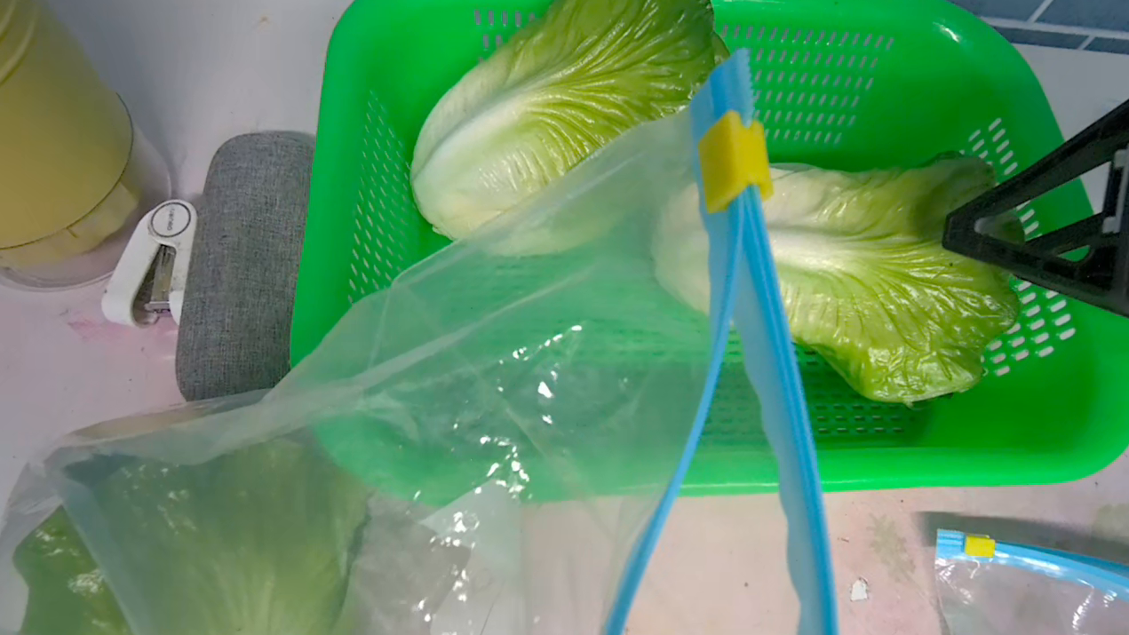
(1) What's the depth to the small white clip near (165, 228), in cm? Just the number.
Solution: 32.0
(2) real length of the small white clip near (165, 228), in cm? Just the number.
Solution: 6.2
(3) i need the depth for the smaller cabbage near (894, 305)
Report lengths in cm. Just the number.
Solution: 27.3
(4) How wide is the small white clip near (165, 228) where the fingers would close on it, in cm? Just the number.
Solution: 3.8
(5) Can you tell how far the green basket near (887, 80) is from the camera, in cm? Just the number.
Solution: 34.7
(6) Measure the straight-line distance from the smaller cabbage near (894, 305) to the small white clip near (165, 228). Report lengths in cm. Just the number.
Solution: 37.3
